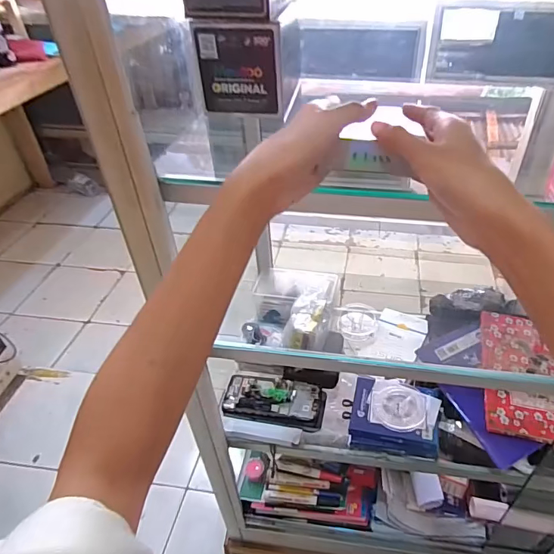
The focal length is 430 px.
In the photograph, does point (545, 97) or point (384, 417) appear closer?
point (384, 417)

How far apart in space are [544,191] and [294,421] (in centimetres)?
223.1

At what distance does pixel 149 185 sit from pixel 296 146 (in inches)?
6.19

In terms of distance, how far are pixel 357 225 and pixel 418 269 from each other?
0.452 m

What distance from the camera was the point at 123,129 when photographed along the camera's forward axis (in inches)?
13.62

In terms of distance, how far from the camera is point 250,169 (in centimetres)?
27.9

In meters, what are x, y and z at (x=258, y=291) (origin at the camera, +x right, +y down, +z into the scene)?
(-0.033, 0.028, 0.855)

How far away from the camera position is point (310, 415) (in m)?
0.674

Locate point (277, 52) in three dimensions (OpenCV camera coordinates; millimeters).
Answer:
(2, -238, 471)

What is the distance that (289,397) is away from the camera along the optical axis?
2.283 feet

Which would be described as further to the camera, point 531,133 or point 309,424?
point 531,133

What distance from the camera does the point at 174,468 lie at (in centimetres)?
107.1

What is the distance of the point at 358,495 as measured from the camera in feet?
2.638

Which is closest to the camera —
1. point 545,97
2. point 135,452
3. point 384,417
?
point 135,452

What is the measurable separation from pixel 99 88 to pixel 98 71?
11 millimetres

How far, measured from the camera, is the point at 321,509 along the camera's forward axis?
0.794 meters

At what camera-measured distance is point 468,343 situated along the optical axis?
2.229 ft

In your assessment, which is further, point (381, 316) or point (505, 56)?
point (505, 56)

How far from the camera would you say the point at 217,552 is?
92.1 cm

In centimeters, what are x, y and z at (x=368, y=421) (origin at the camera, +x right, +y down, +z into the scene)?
(14.3, 22.4, 64.6)

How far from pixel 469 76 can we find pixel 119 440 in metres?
1.962

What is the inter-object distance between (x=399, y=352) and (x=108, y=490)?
1.981 feet

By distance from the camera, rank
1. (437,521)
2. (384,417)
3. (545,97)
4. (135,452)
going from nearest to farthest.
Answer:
1. (135,452)
2. (384,417)
3. (437,521)
4. (545,97)
